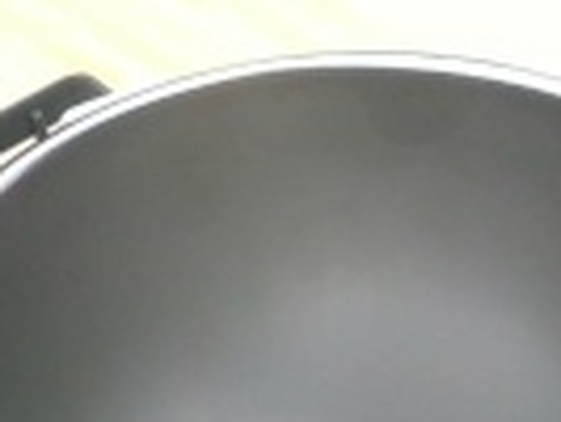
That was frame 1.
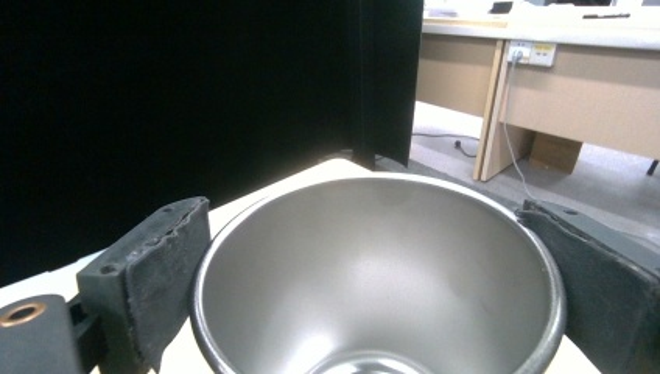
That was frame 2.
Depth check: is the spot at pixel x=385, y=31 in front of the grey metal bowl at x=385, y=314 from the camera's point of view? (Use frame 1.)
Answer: No
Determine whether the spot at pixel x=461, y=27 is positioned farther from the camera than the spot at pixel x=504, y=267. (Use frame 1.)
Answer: Yes
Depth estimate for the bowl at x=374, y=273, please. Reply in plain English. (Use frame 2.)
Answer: It's about 123 millimetres away.
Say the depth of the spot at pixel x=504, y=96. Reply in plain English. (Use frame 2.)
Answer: 1510 millimetres from the camera.
